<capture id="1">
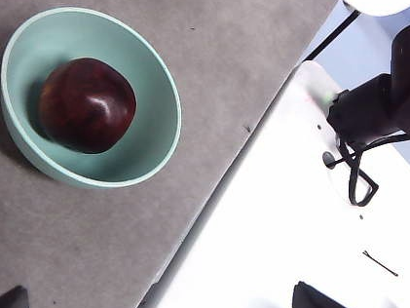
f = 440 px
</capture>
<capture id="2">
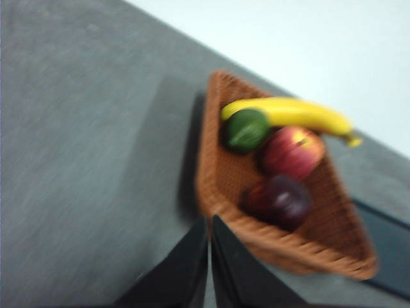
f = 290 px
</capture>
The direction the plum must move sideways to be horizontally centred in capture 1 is right.
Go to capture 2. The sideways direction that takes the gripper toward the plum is right.
